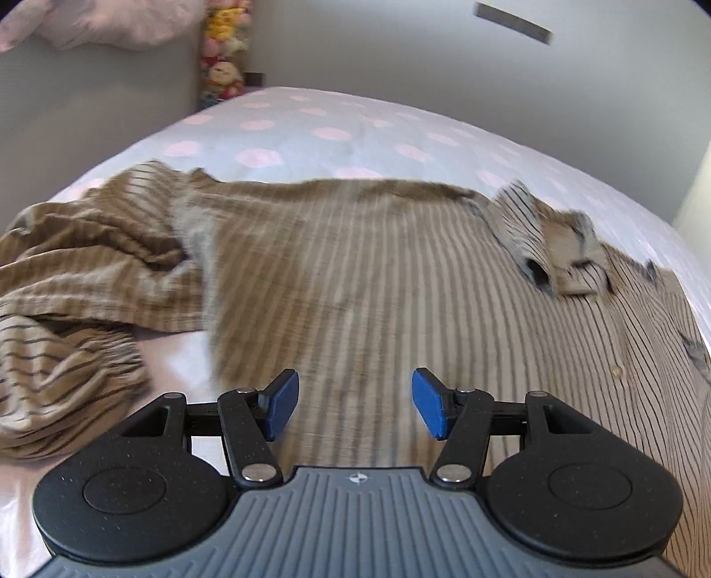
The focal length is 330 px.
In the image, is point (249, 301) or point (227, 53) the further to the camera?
point (227, 53)

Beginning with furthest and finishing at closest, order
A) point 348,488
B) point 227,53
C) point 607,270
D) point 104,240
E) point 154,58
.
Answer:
1. point 227,53
2. point 154,58
3. point 607,270
4. point 104,240
5. point 348,488

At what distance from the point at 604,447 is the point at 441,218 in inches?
13.94

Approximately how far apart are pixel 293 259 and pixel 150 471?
0.778 feet

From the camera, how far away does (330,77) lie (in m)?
1.544

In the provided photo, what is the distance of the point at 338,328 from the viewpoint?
0.243 meters

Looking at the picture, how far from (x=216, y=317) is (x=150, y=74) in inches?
64.58

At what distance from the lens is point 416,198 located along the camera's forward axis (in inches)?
15.90

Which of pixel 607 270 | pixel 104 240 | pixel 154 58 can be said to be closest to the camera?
pixel 104 240

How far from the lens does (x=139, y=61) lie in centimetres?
94.0

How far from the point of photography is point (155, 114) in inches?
48.74

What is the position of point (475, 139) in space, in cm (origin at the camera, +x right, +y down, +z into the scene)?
(30.5, -41.6, 75.7)

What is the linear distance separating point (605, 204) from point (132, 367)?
1002 millimetres

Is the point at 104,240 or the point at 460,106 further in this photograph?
the point at 460,106

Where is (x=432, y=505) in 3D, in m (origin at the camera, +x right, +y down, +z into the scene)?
(0.014, 0.040, 0.054)

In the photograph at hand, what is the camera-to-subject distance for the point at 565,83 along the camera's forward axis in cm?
128.3

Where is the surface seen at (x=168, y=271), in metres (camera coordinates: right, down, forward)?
(-0.161, -0.023, 0.247)

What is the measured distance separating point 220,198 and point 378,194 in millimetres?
186

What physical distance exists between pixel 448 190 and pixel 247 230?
0.274 metres

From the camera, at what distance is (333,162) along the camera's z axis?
456 millimetres

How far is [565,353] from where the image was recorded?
26.5 cm

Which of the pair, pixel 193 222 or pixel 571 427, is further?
pixel 193 222

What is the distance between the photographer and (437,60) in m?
1.388
